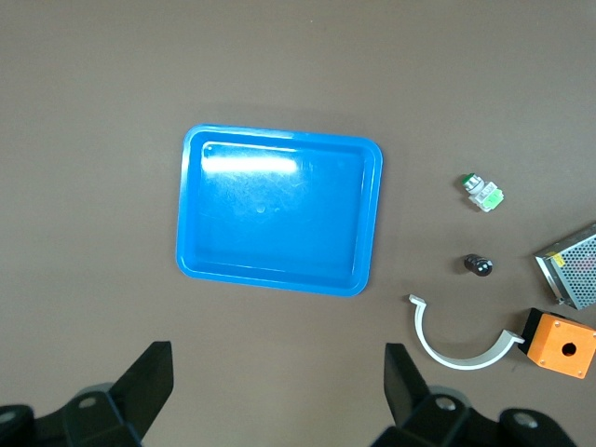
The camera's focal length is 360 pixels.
- Please tell me the depth of the blue tray as seen from the camera.
- 63.2 cm
- How much is the width of the blue tray?
- 33.2 cm
